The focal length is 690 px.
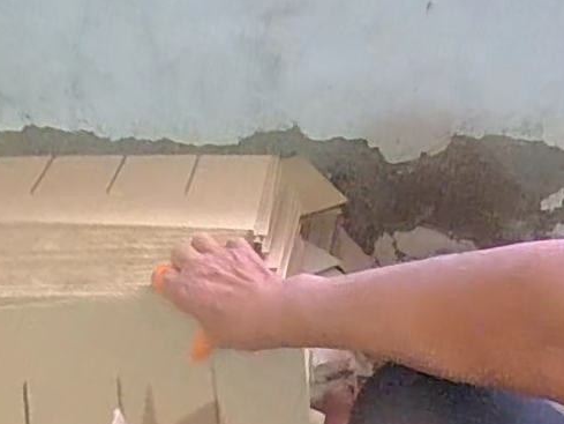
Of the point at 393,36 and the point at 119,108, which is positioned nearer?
the point at 393,36

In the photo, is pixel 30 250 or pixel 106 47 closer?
pixel 30 250

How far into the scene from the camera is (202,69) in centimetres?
85.4

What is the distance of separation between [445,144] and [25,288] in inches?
21.90

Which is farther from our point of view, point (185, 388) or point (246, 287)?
point (185, 388)

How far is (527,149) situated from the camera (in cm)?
90.7

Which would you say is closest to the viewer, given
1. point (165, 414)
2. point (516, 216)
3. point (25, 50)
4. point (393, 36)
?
point (165, 414)

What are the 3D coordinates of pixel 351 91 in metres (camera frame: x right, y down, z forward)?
(0.086, -0.147, 0.863)

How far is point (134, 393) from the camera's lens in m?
0.59

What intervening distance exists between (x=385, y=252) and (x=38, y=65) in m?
0.53

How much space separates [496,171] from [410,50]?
233 mm

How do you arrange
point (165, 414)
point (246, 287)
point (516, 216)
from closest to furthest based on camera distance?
point (246, 287)
point (165, 414)
point (516, 216)

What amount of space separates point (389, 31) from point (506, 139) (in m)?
0.23

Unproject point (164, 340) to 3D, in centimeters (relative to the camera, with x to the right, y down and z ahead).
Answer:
(-9.9, 10.8, 58.5)

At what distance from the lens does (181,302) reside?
1.699ft

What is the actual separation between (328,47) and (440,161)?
0.741 ft

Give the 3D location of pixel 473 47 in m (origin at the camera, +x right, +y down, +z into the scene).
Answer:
(0.212, -0.180, 0.767)

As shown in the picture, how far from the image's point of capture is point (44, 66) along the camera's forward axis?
35.12 inches

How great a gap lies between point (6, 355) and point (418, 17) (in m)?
0.53

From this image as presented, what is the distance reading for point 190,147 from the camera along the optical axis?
3.091ft

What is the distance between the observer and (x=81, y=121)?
0.94 meters

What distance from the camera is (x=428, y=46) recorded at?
799 mm

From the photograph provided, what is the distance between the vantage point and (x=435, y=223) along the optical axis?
0.99 m
